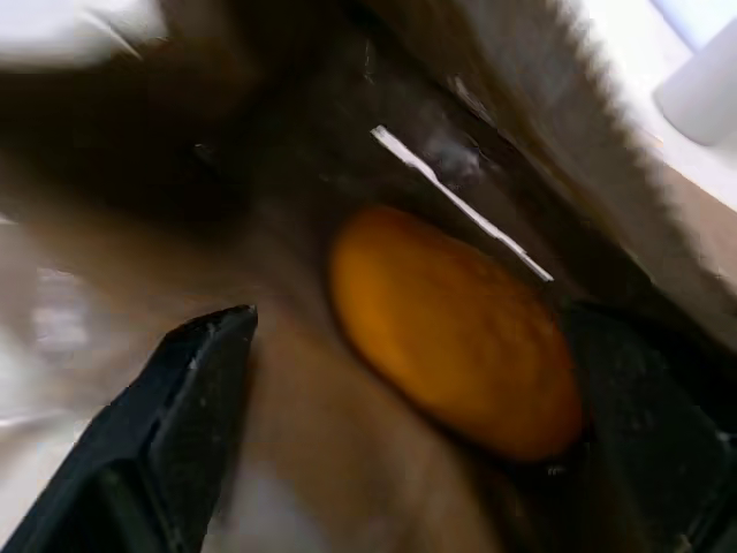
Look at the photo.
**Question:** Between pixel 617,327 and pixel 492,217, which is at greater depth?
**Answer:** pixel 492,217

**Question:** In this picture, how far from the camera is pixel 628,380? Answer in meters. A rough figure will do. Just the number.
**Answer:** 0.08

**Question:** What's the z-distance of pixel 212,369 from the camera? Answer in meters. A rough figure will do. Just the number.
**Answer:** 0.07

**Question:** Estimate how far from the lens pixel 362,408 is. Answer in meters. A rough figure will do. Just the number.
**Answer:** 0.11

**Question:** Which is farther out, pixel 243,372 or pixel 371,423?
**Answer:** pixel 371,423

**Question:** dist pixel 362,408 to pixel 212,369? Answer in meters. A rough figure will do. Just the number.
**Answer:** 0.05

